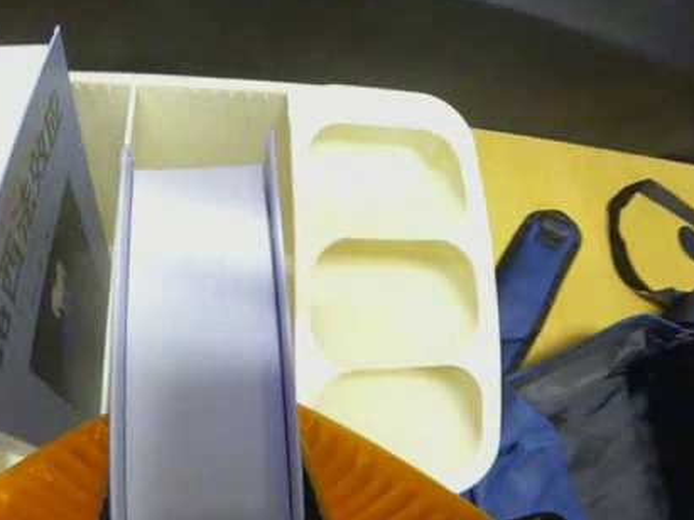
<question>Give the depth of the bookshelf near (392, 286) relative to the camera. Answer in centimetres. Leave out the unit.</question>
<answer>28.2</answer>
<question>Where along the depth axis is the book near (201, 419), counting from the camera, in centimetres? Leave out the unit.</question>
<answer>11.6</answer>
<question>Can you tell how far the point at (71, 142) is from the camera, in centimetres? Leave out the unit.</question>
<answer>21.0</answer>
